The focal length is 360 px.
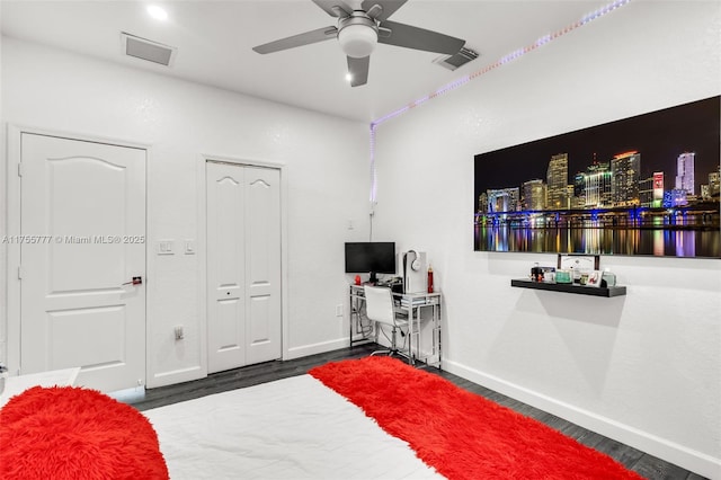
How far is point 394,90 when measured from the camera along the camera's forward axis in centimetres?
373

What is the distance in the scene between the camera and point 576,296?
262 centimetres

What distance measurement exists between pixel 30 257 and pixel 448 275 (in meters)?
3.56

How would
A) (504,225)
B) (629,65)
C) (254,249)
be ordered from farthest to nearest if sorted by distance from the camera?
(254,249) → (504,225) → (629,65)

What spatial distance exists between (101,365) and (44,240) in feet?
3.67

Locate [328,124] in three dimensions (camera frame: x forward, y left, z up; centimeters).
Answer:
(438, 39, 140)

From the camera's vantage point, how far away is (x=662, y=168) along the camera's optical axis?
7.16ft

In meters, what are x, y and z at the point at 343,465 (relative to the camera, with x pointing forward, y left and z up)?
(1.31, 0.06, -0.82)

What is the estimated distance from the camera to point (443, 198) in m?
3.74

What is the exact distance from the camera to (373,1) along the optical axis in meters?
1.81

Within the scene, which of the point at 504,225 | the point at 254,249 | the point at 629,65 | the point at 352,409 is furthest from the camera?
the point at 254,249

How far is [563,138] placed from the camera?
2684 millimetres

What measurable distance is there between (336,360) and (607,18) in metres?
3.75

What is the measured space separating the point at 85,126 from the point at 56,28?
2.32 feet

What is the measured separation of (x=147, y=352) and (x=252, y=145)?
223 centimetres

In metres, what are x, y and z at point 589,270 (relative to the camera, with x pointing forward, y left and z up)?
(2.47, -1.57, -0.21)

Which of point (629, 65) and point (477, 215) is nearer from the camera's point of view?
point (629, 65)

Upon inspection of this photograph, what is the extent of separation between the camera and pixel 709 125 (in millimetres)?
2010

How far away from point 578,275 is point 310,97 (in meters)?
3.02

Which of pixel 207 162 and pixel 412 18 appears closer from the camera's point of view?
pixel 412 18

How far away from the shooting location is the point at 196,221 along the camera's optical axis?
137 inches

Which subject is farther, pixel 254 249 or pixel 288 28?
pixel 254 249

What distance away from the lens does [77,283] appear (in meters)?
2.97
